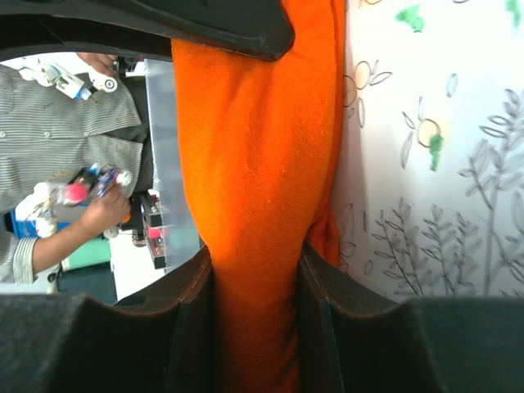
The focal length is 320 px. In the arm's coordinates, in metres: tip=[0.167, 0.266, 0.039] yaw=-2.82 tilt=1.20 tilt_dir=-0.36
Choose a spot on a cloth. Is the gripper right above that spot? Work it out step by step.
Cloth: at (259, 122)
Where the gripper would land: (312, 231)
Offset right in the image ≈ 0.032 m (as if seen from straight overhead; perspective puts the point's pixel left of the landing spot)
Offset up in the image ≈ 0.054 m
Image right, in the arm's axes = (cos(yaw), sin(yaw)) = (cos(-2.82), sin(-2.82)) = (-0.949, -0.316)
Image up, in the arm's axes = (-sin(yaw), cos(yaw)) = (0.316, -0.949)
Move = offset right * image right + offset up * image up = 0.032 * (-0.949, -0.316) + 0.054 * (0.316, -0.949) = (-0.013, -0.061) m
New position = tip + move = (0.167, 0.266) + (-0.013, -0.061) = (0.154, 0.205) m
Distance to move = sqrt((-0.013)^2 + (-0.061)^2) = 0.062 m
Lined up (within 0.02 m)? 0.062 >= 0.02, so no
